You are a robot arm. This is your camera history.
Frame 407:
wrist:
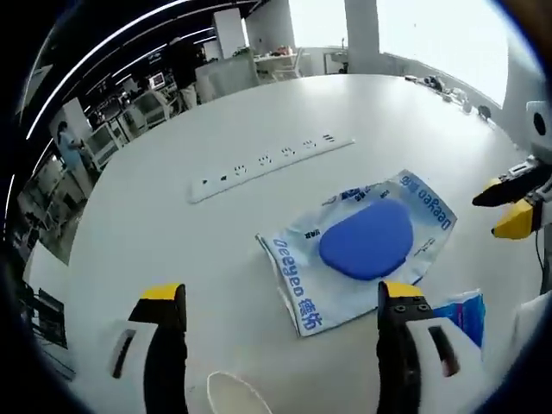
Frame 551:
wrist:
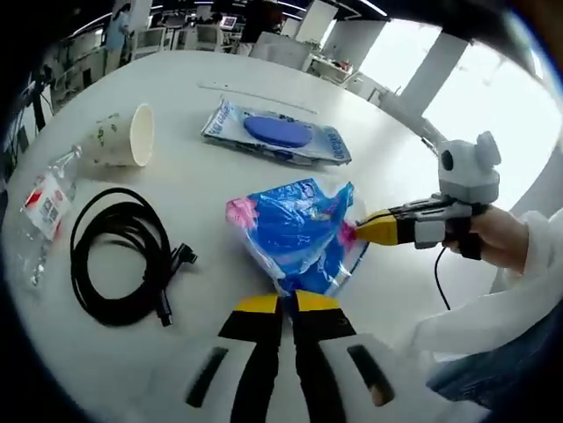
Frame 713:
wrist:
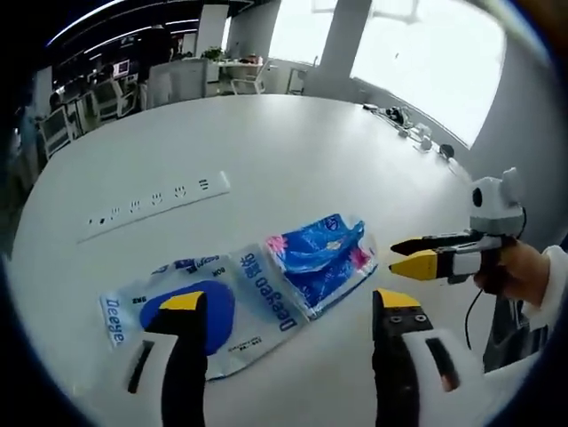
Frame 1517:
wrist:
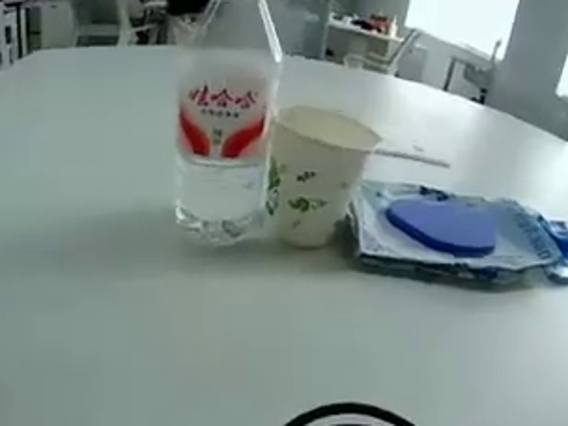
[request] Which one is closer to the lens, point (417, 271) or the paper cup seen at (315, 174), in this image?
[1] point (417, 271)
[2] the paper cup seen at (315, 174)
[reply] 2
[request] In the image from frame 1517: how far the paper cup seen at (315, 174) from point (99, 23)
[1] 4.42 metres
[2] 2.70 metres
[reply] 2
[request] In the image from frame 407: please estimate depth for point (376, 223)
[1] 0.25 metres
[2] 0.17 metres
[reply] 2
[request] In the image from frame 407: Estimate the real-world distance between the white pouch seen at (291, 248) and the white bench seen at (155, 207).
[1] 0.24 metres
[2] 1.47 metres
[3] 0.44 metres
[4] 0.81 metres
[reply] 1
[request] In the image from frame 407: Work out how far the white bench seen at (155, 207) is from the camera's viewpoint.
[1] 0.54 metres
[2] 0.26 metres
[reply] 2
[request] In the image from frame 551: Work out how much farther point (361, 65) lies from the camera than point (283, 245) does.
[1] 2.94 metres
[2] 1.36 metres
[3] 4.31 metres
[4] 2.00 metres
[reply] 1
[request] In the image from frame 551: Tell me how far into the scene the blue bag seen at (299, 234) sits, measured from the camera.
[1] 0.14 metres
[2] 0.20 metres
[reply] 1
